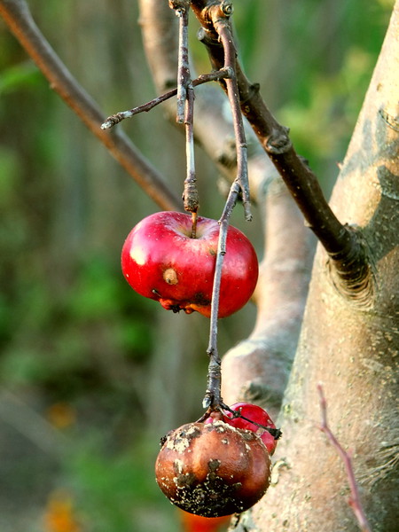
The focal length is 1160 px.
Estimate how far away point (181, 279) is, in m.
0.508
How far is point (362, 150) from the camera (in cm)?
62.0
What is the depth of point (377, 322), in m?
0.617
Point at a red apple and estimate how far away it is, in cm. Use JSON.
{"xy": [187, 264], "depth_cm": 50.6}
